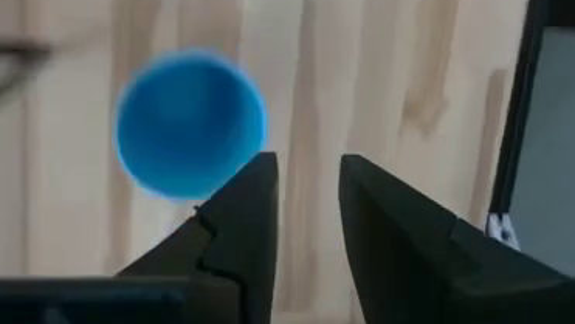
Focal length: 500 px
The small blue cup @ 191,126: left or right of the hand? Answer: left
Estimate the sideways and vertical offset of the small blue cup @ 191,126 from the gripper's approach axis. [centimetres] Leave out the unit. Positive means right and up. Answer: -5.7, -7.5
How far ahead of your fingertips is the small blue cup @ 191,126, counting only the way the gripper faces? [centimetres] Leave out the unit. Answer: 19.2
